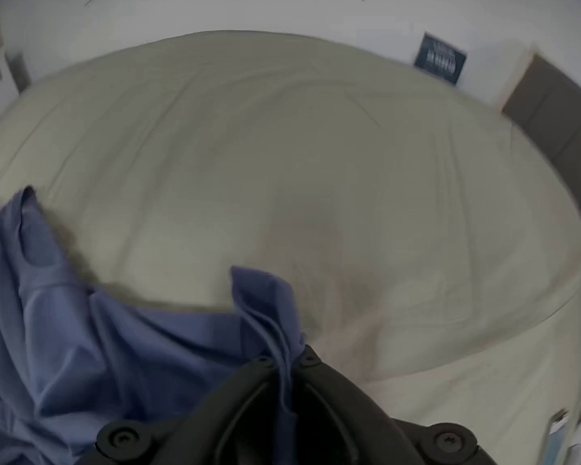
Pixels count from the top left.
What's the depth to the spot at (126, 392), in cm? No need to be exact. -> It's about 9 centimeters away.
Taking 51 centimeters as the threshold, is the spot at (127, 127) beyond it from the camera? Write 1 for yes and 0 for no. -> 0
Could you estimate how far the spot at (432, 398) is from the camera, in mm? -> I'd estimate 107 millimeters.
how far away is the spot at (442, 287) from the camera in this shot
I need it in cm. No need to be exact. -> I'd estimate 15 centimeters.
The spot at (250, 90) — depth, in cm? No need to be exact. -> 27 centimeters from the camera.
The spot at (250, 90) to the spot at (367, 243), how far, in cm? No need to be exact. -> Around 25 centimeters.
